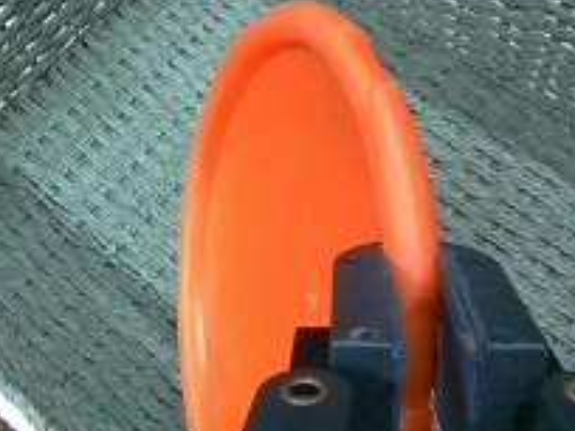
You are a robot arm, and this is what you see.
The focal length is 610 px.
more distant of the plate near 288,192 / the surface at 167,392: the surface at 167,392
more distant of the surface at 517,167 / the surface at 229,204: the surface at 517,167
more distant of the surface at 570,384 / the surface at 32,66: the surface at 32,66
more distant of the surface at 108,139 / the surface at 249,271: the surface at 108,139
